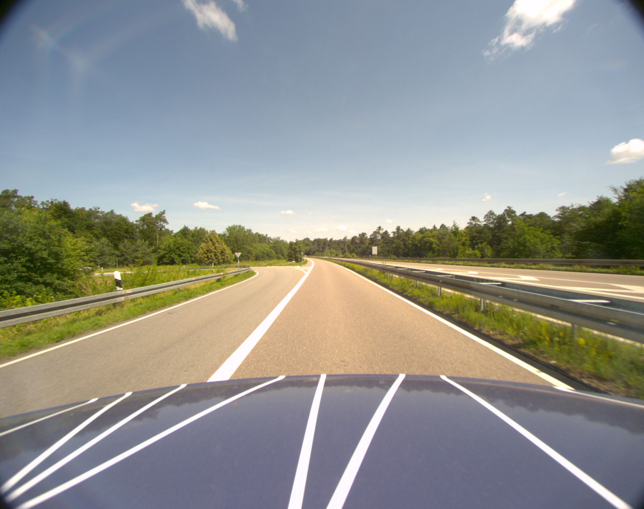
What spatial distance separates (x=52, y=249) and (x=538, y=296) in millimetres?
30334

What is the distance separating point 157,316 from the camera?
23.6ft

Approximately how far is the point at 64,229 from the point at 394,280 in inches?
1016

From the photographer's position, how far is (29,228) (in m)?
16.8

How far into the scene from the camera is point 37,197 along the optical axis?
265ft

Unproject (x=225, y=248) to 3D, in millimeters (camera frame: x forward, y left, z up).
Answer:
(56687, 23332, 1338)

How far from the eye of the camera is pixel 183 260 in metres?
76.3

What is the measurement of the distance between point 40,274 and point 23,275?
14.3ft

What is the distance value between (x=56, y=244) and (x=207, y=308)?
74.2 feet

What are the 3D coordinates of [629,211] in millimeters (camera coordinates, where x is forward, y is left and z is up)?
(14950, -19942, 2786)

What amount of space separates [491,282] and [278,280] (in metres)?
12.5

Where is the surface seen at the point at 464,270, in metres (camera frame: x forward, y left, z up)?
(18.09, -11.17, -1.28)

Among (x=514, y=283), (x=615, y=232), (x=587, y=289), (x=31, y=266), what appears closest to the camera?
(x=587, y=289)

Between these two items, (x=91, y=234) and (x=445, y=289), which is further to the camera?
(x=91, y=234)

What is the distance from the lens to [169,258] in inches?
2988

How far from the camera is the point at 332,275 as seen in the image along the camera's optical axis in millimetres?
18495

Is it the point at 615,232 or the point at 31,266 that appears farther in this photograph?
the point at 31,266

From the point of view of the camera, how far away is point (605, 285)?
362 inches

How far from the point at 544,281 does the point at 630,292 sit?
3292 millimetres

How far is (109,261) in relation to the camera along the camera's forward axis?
64.3 m

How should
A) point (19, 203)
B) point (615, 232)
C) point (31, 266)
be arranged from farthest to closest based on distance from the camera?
point (19, 203)
point (31, 266)
point (615, 232)

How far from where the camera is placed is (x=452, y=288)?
5.82 meters

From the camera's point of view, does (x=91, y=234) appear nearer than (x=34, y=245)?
No
